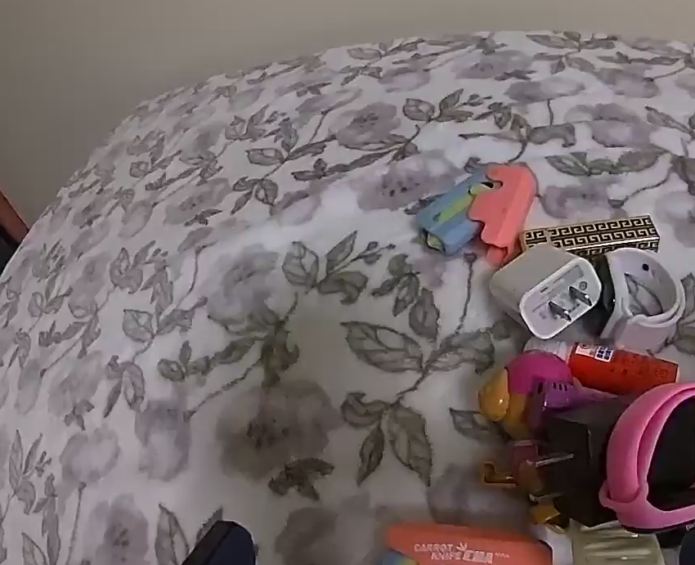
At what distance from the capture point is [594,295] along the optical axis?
219 millimetres

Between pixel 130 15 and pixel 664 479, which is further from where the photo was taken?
pixel 130 15

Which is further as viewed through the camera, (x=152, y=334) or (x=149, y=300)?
(x=149, y=300)

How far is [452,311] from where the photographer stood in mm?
272

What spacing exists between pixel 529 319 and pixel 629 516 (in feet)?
0.365

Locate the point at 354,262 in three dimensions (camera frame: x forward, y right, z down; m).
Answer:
(0.325, 0.004, -0.013)

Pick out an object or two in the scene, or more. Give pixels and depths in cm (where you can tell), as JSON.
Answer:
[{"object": "white watch-like band", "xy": [647, 299]}, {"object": "red tube", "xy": [619, 369], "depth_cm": 19.6}, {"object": "black plug adapter", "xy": [570, 467], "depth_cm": 15.2}]

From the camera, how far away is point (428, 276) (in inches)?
11.62

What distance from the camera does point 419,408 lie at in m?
0.242

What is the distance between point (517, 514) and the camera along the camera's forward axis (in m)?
0.190

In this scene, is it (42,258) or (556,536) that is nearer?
(556,536)

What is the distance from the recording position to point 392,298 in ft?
0.965

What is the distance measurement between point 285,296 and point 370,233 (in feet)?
0.229

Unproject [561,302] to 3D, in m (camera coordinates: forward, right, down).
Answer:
(0.219, 0.099, 0.008)

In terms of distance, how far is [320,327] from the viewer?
0.300 m

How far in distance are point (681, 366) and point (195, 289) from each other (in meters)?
0.325

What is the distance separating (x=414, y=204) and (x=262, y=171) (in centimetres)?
16.8

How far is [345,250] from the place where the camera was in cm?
33.5
